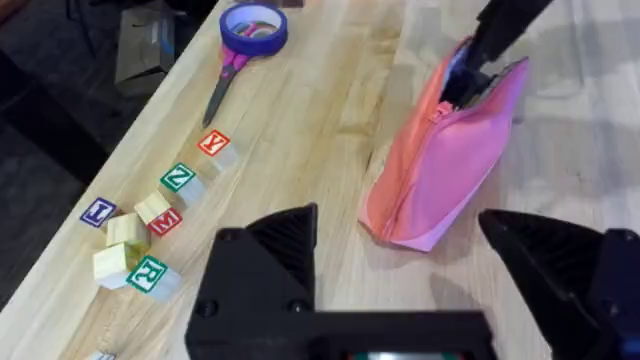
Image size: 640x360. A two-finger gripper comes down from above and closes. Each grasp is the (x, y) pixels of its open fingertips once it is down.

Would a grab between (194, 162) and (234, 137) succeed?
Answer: Yes

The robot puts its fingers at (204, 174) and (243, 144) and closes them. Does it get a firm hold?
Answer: Yes

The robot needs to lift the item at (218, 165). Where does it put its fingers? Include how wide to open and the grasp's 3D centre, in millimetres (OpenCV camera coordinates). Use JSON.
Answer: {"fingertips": [[204, 167], [236, 143]], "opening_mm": 47, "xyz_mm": [-114, -33, 428]}

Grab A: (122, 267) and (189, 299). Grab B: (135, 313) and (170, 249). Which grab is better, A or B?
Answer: B

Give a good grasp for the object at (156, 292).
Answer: [[128, 310], [183, 251]]

